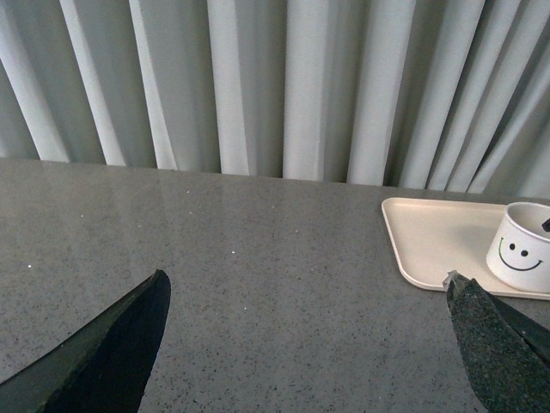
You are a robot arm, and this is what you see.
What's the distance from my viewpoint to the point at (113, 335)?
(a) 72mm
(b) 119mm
(a) 72mm
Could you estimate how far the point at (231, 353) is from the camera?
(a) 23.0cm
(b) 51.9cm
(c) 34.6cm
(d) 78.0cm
(c) 34.6cm
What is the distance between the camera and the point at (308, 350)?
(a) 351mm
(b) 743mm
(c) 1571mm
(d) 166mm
(a) 351mm
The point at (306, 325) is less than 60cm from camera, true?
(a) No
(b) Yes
(b) Yes
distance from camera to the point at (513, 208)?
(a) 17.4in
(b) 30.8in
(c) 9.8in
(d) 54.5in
(a) 17.4in
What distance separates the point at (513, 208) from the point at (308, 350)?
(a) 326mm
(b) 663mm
(a) 326mm
